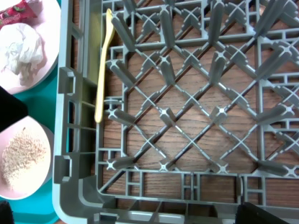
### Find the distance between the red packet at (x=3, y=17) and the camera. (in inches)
~13.8 inches.

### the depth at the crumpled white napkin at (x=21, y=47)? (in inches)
~13.8 inches.

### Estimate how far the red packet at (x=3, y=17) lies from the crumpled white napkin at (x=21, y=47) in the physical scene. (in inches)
~2.1 inches.

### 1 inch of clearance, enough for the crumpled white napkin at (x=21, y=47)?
No.

